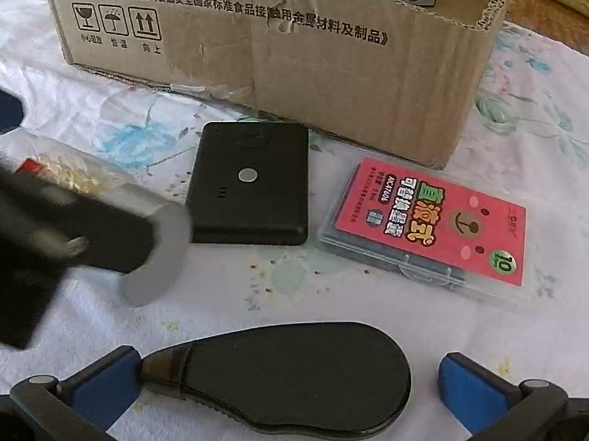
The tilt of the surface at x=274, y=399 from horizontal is 22°.
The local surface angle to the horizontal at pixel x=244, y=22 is 89°.
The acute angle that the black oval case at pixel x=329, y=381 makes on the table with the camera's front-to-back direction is 88°.
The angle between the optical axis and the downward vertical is 39°.
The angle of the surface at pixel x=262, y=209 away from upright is 89°.
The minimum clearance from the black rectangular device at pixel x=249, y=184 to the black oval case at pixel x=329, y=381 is 4.3 centimeters.
